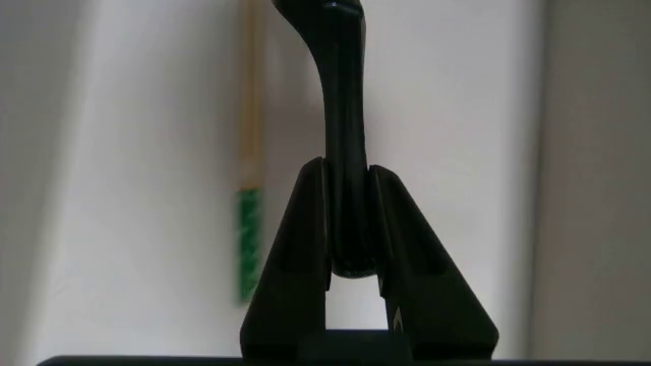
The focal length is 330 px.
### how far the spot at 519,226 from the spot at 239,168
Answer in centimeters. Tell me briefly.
I'd say 21cm.

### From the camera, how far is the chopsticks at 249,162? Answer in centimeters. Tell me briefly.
That's 23cm.

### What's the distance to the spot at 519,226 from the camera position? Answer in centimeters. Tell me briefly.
It's roughly 24cm from the lens.

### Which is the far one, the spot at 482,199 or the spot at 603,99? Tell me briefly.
The spot at 482,199.

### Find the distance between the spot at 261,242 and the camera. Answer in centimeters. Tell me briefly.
Roughly 23cm.

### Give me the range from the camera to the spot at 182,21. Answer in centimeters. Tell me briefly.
That's 24cm.

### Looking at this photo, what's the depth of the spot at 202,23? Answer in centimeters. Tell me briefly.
Somewhere near 24cm.

